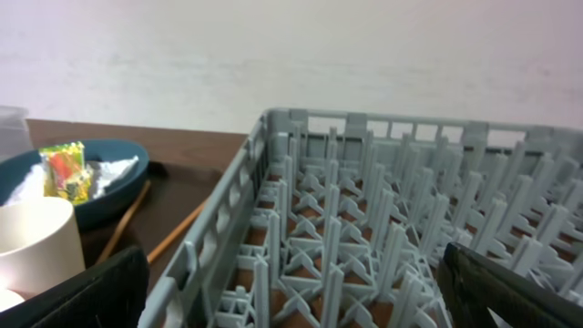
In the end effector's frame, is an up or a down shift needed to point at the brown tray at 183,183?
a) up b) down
b) down
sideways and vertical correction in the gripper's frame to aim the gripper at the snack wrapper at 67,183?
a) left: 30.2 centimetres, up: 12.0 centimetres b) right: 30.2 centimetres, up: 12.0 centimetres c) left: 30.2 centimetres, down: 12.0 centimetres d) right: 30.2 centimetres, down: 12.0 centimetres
c) left: 30.2 centimetres, down: 12.0 centimetres
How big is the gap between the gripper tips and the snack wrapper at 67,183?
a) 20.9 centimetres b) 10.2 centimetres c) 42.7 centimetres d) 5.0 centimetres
c) 42.7 centimetres
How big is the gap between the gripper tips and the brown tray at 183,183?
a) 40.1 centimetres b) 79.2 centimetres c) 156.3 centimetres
a) 40.1 centimetres
